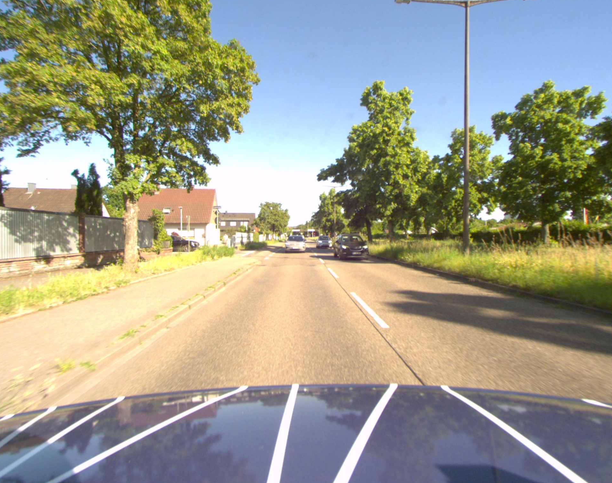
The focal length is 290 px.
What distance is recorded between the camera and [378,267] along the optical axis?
1474 centimetres

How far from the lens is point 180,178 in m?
11.6

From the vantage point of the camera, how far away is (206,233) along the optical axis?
118 feet

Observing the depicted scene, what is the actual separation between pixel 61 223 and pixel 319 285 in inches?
391

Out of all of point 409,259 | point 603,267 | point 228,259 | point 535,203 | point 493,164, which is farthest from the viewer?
point 493,164

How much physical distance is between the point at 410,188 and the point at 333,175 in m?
10.0

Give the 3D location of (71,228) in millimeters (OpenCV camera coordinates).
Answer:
(-9219, -524, 11062)

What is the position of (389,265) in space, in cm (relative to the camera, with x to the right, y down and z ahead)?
(446, 129, 1585)

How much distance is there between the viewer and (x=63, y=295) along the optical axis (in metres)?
6.33

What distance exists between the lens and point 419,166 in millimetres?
21514

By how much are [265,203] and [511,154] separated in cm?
4518

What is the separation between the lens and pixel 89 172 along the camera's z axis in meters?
13.2

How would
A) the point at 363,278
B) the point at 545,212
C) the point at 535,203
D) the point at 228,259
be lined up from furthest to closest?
the point at 545,212, the point at 535,203, the point at 228,259, the point at 363,278

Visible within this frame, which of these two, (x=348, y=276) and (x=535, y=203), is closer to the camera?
(x=348, y=276)

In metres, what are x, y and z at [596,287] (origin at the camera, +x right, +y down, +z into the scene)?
(5.85, 0.92, 6.09)

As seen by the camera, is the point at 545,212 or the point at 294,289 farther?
the point at 545,212

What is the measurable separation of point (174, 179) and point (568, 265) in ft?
38.2

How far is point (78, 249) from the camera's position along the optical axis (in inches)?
451

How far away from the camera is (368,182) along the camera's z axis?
23756 mm

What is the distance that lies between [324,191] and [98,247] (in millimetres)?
55715

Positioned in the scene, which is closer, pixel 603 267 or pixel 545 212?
pixel 603 267

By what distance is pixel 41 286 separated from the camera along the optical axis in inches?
326

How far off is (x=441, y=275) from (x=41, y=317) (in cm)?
1142
